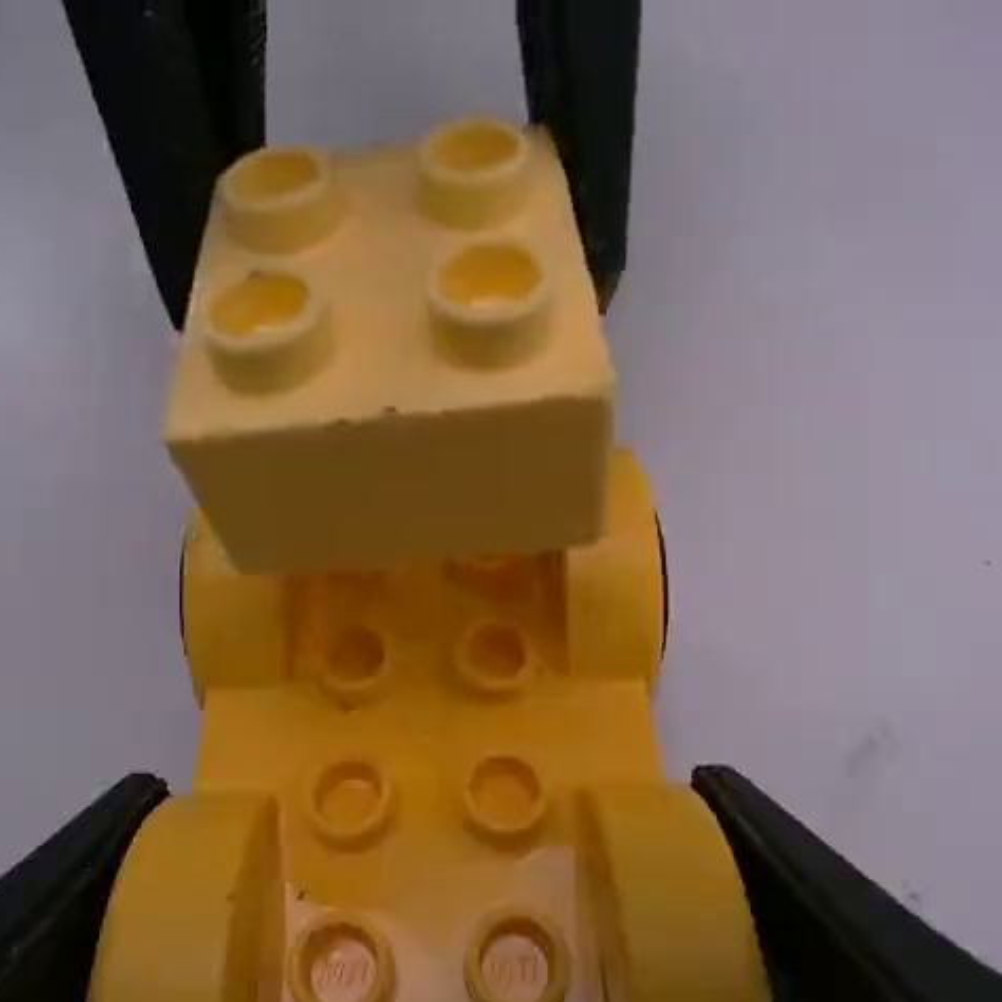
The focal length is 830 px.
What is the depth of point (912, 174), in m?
0.203
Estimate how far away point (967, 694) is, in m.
0.114
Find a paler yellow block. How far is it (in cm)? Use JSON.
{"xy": [394, 381], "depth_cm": 6.1}
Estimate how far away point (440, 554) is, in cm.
7.4
